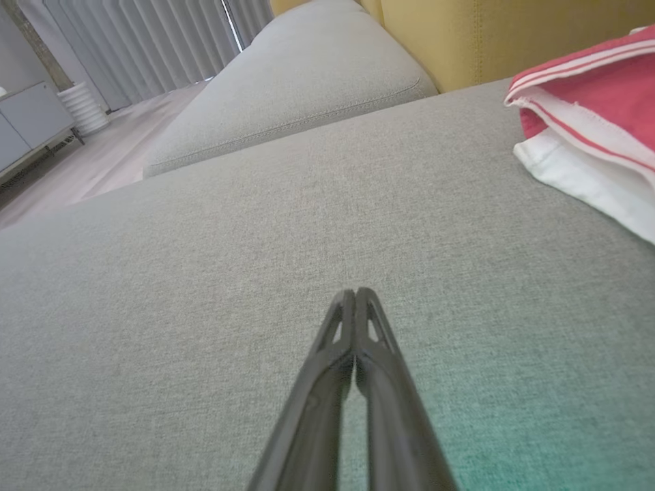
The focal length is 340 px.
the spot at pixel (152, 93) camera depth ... 142.8 inches
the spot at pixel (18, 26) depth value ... 106.9 inches
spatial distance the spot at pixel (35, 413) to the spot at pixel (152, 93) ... 163.2 inches
